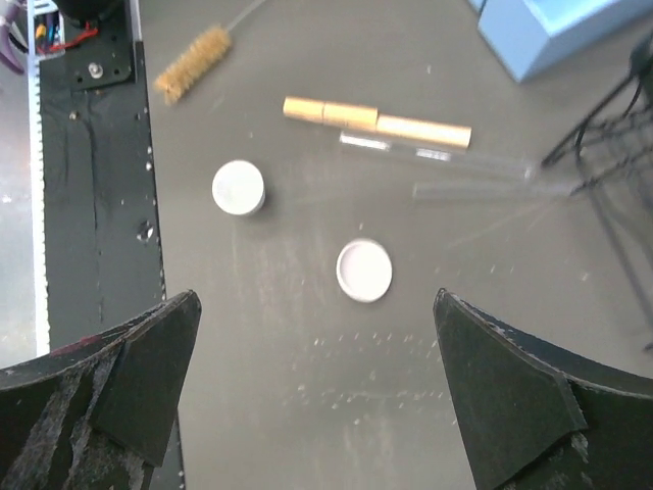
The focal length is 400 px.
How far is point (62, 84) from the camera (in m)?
0.416
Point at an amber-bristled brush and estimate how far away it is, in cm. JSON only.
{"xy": [209, 48], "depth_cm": 39.5}
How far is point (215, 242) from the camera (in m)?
0.379
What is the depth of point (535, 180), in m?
0.360
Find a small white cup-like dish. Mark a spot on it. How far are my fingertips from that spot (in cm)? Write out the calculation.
Where the fingertips would meet: at (316, 302), depth ≈ 14.9 cm
Small white cup-like dish: at (239, 186), depth ≈ 35.1 cm
Forward = object depth - fingertip depth = 35.1 - 14.9 = 20.2 cm
Right of the fingertips ≈ -7.3 cm
Down from the fingertips ≈ -7.5 cm
Straight-line distance = √(forward² + right² + down²) = √(20.2² + (-7.3)² + (-7.5)²) = 22.8 cm
